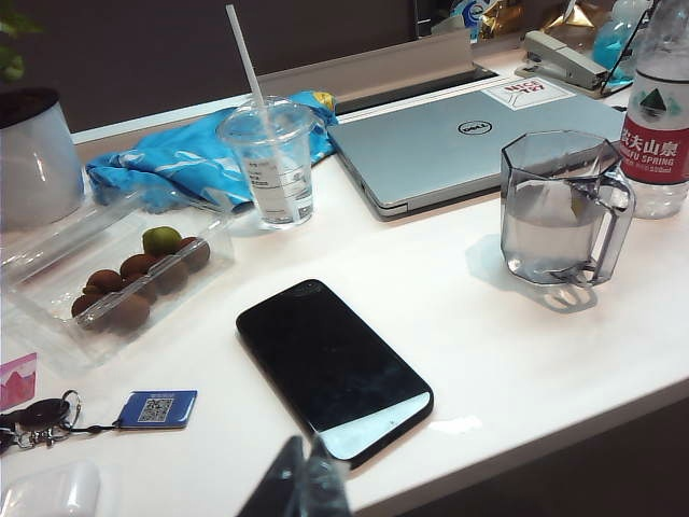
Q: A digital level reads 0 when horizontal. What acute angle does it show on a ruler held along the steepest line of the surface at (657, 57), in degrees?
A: 73
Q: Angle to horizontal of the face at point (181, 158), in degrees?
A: 2
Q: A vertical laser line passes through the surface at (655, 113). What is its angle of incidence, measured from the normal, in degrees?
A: 90
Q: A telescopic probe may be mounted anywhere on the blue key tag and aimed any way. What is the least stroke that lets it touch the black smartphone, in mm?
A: 46
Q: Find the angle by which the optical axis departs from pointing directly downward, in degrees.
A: 53
